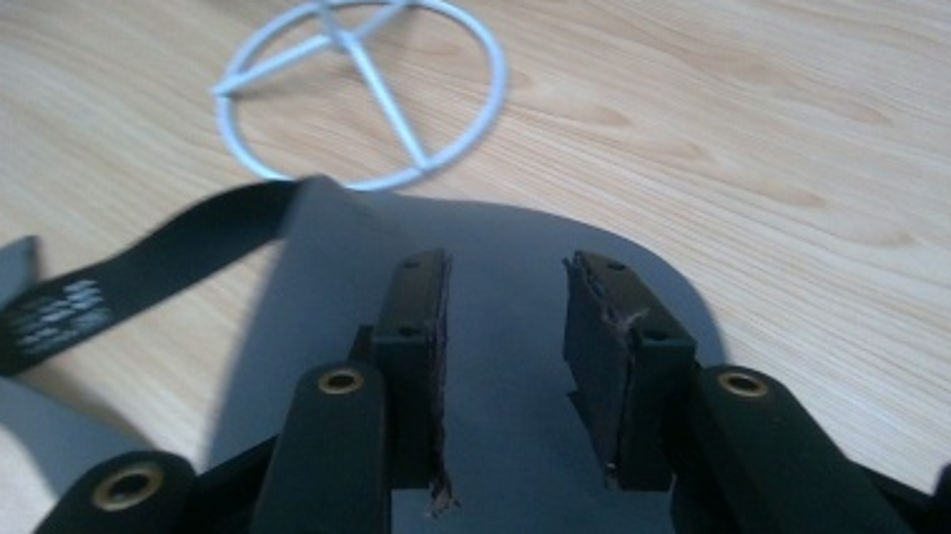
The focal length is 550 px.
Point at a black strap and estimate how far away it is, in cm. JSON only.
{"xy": [76, 304], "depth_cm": 21.1}
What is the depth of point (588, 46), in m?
0.270
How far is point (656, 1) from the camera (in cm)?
28.4
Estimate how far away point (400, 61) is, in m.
0.273
